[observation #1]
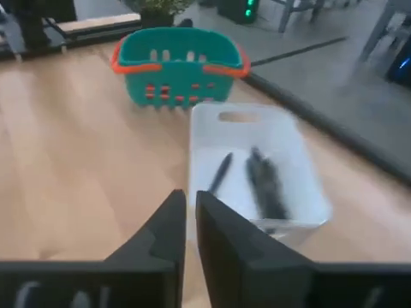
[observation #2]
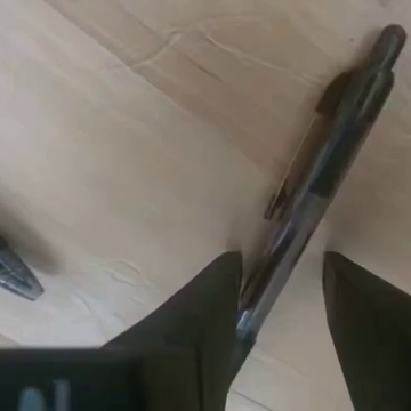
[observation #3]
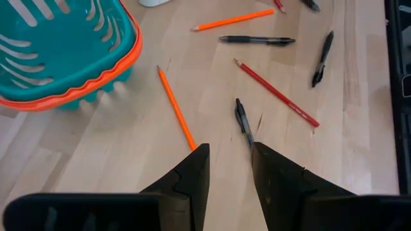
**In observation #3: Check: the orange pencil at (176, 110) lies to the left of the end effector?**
yep

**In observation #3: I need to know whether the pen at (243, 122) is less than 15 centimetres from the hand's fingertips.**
nope

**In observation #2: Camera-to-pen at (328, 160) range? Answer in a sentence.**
The photo places the pen at (328, 160) at a depth of 9.2 centimetres.

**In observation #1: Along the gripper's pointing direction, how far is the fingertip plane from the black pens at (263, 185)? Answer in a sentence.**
The remaining forward travel before the fingers are even with the black pens at (263, 185) is 25.4 centimetres.

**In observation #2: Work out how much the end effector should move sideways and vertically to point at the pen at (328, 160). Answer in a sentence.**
Aligning the claw with the pen at (328, 160) in the gripper's own frame takes 0.8 centimetres right and 3.4 centimetres up.

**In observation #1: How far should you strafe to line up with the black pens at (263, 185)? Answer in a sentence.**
To line the gripper up with the black pens at (263, 185), it needs to move 12.4 centimetres right.

